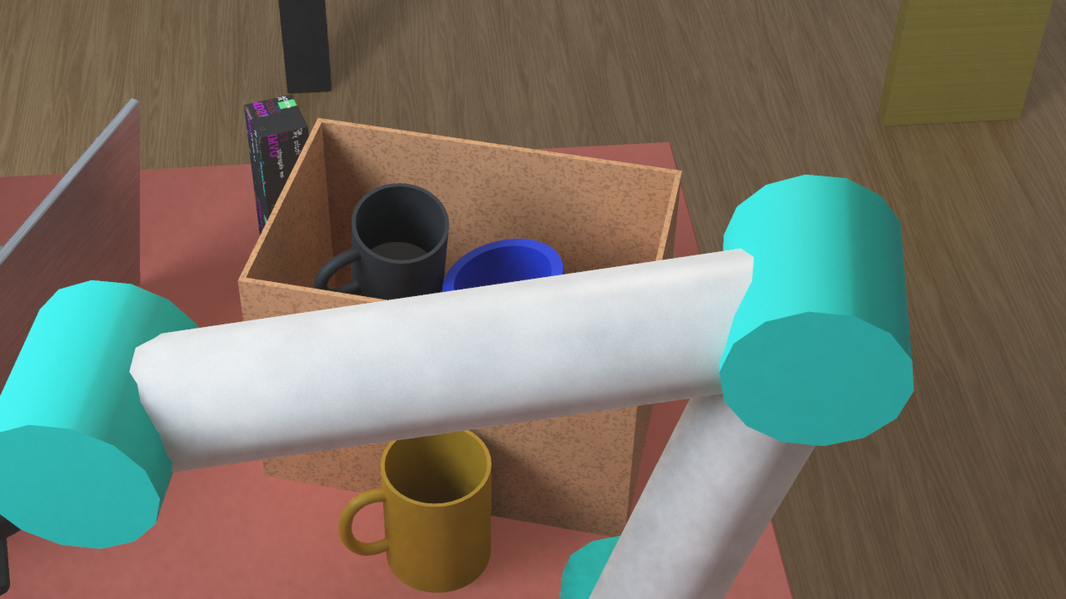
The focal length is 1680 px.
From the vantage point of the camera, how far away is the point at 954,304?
260.4 cm

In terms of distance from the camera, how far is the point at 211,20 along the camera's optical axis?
311.8 centimetres

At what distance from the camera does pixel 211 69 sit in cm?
300.7

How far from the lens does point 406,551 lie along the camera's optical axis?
1273 mm

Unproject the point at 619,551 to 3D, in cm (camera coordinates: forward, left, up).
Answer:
(96.8, -5.0, -14.5)

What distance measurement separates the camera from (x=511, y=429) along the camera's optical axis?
1278 mm

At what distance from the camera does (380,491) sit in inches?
49.35

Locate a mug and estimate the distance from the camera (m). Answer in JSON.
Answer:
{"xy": [430, 531], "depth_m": 1.246}

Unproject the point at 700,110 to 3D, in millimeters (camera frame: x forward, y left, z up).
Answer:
(2949, -295, 333)

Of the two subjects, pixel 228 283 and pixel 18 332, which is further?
pixel 228 283

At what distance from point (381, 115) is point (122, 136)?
5.144 ft

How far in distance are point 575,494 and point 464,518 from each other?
109mm

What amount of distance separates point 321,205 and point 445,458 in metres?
0.249

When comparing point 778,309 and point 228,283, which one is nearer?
point 778,309

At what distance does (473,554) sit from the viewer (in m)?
1.283

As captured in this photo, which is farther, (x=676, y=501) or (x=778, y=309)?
(x=676, y=501)

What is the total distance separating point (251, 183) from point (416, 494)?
1.493 ft

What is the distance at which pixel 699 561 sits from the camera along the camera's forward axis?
36.14 inches
